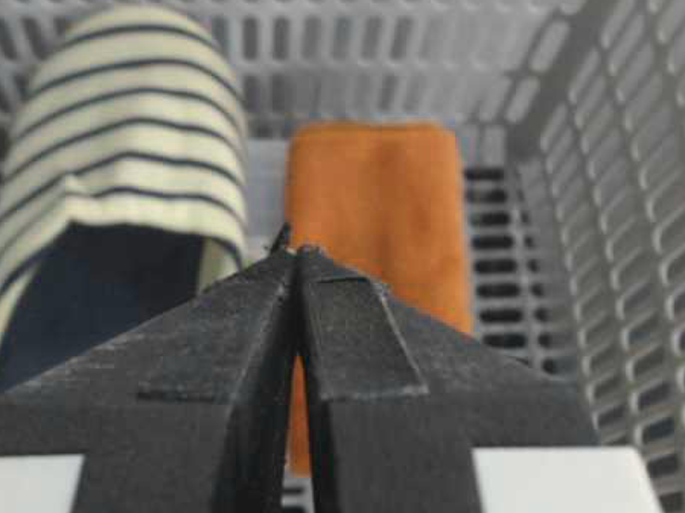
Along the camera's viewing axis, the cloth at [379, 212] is 16 inches out.
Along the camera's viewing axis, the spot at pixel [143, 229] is 16 inches out.
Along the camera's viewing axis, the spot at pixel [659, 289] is 16 inches out.
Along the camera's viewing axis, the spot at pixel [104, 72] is 17 inches out.
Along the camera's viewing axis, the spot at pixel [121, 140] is 16 inches out.
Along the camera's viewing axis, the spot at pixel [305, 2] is 19 inches out.
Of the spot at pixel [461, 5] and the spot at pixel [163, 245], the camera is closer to the spot at pixel [163, 245].
